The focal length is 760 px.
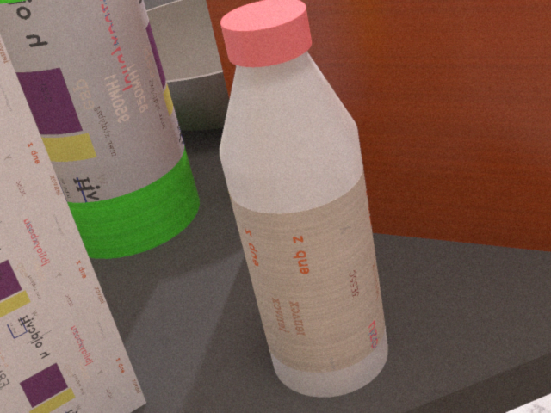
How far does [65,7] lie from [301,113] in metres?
0.17

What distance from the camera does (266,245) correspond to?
287mm

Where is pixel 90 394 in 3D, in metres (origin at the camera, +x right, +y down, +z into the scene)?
(-0.078, 0.080, 0.323)

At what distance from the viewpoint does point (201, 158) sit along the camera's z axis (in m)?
0.53

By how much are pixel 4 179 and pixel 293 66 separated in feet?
0.36

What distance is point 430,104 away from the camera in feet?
1.18

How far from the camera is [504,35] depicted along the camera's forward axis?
326 millimetres

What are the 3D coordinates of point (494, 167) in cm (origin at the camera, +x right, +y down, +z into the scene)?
(10.6, -1.9, 36.5)

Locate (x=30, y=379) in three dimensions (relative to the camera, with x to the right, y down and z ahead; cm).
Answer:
(-9.8, 6.9, 30.3)

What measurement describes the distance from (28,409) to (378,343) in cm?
14.7

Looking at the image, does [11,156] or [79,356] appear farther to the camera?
[79,356]

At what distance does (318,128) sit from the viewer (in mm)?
266

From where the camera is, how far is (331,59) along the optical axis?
1.208ft

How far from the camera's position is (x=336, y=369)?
317 mm

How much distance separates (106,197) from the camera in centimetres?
42.3

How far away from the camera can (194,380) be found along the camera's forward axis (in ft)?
1.15

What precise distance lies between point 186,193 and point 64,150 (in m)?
0.08

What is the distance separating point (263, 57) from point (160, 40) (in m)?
0.41

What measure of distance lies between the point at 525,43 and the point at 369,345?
0.15 m
